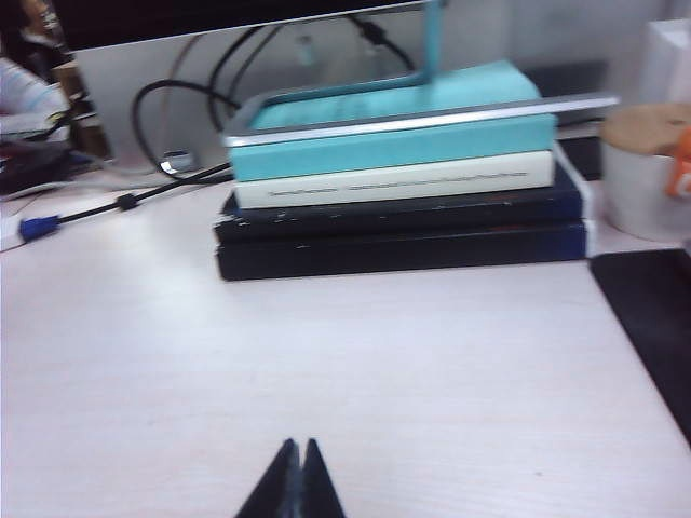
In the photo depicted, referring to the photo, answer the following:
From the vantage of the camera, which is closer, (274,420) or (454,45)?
(274,420)

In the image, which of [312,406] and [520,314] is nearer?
[312,406]

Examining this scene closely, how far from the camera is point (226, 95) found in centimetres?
57.5

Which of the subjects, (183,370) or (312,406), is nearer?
(312,406)

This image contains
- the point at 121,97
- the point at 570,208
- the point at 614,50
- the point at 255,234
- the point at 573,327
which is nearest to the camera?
the point at 573,327

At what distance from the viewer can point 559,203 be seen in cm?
36.3

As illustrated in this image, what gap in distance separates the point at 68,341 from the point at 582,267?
1.282 feet

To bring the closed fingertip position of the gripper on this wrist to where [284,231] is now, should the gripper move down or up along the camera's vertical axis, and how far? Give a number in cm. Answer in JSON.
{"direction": "up", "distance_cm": 5.8}

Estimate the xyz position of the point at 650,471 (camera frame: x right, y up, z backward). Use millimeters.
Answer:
(139, -100, -229)

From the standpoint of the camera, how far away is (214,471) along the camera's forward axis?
0.852 feet

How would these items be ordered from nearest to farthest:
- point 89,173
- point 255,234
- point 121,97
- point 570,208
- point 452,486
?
point 452,486 < point 570,208 < point 255,234 < point 121,97 < point 89,173

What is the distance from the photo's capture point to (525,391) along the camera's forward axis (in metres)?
0.278

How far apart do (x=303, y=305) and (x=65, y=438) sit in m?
0.171

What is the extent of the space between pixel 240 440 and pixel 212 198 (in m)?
0.360

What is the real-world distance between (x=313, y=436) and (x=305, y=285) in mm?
147

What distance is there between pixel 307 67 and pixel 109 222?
0.280 metres

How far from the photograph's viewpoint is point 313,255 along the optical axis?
1.294 ft

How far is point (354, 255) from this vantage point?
1.283ft

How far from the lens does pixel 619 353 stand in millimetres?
292

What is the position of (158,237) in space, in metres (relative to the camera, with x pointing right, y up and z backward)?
(-0.198, 0.020, -0.503)

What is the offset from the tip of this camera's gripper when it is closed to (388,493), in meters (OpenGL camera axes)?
(0.026, -0.076, -0.141)

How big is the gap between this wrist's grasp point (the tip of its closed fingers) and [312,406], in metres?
0.200

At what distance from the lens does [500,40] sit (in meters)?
0.536

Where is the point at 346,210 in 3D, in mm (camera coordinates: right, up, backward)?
(-4, 37, -391)

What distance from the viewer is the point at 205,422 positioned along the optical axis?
0.289m

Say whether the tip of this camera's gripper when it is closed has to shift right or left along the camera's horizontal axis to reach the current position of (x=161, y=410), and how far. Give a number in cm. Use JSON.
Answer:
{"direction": "left", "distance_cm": 10.7}

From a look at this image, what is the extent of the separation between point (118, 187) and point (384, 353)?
477mm
